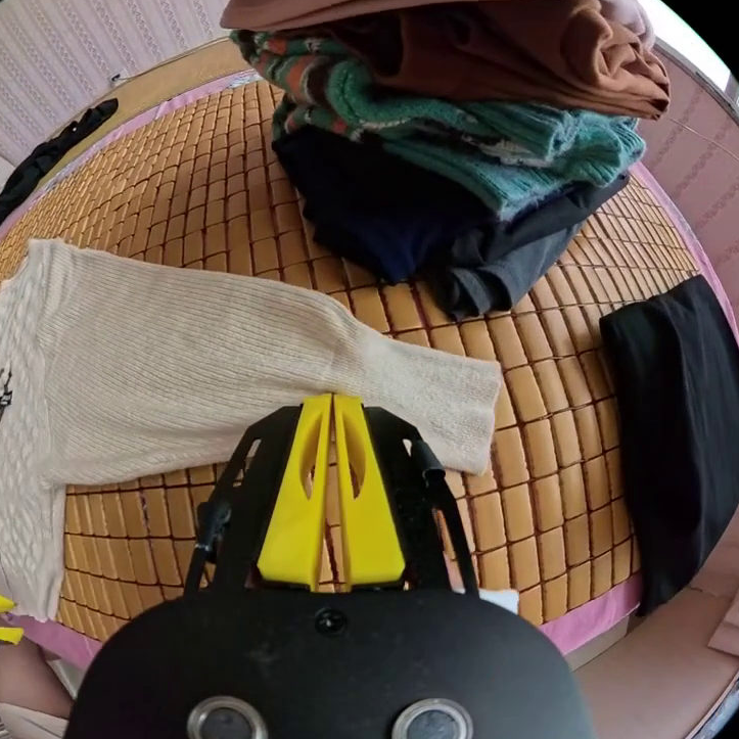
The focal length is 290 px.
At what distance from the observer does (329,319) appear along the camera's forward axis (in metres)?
0.166

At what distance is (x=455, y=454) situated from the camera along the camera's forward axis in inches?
6.14

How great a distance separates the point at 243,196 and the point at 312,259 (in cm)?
10.5

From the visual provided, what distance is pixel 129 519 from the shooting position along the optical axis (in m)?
0.136

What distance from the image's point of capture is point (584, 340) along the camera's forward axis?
0.597 ft

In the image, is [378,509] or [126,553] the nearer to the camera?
[378,509]

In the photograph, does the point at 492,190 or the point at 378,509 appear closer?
the point at 378,509

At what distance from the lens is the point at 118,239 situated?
0.683ft

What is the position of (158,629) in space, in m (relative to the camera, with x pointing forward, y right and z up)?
(0.029, -0.038, -0.048)

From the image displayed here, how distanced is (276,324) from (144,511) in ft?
0.516

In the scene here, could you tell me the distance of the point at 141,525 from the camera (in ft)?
0.446

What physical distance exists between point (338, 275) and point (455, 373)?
9.9cm

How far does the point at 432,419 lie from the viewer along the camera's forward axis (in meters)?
0.161

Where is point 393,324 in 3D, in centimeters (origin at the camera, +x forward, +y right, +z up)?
(18.0, 1.5, 2.8)

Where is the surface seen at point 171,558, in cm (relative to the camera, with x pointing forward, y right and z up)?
(13.1, -12.7, -12.2)

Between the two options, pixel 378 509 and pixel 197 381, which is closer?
pixel 378 509

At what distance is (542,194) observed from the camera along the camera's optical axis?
15.7cm

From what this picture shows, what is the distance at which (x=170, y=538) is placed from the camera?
0.136m

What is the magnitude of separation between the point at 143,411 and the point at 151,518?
2.93 inches

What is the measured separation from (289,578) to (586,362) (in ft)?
0.726

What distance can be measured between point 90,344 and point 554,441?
35.7cm
